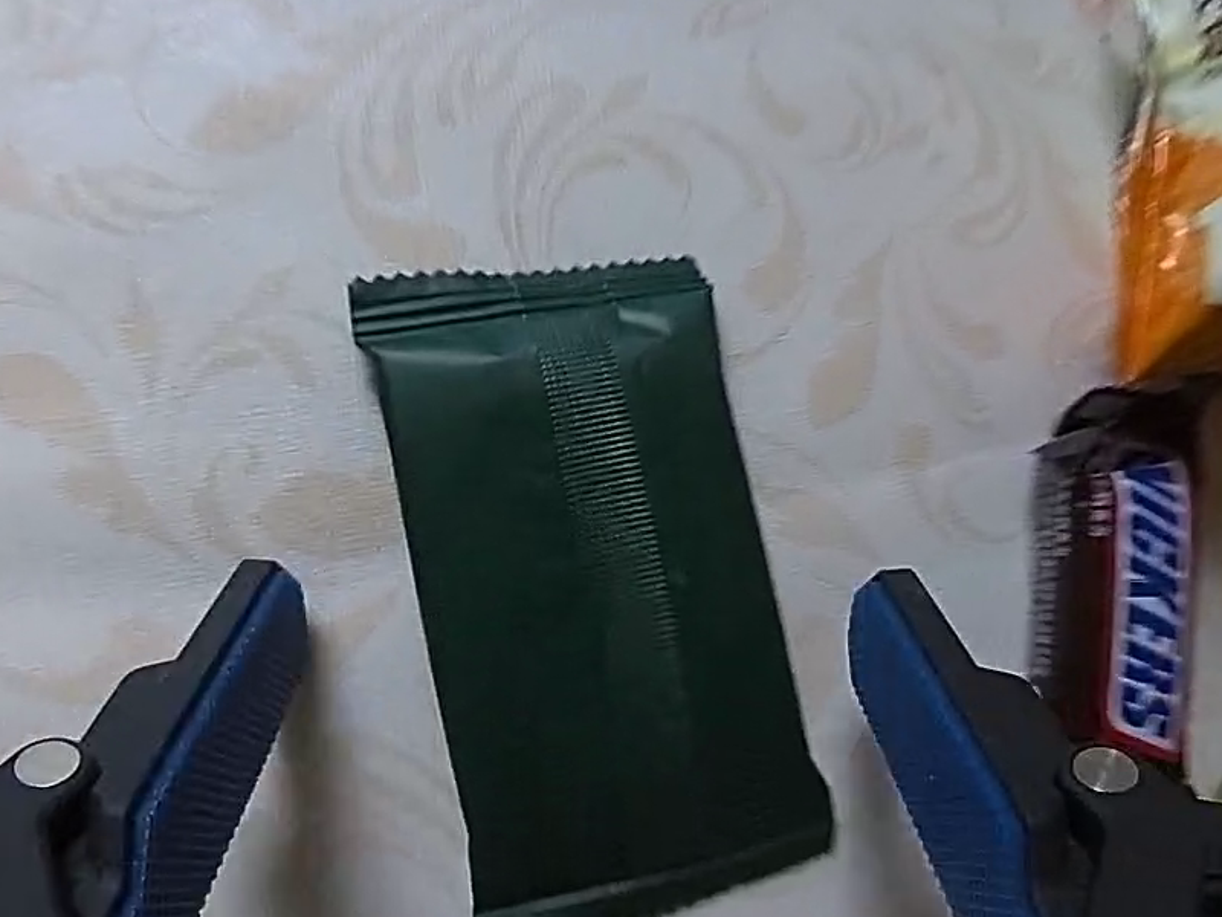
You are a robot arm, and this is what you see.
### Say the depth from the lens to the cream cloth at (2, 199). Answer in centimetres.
approx. 13.6 cm

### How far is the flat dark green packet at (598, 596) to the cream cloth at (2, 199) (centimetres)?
approx. 11.7 cm

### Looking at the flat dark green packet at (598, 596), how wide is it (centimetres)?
approx. 5.3 cm

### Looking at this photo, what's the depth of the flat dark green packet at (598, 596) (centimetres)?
approx. 13.6 cm

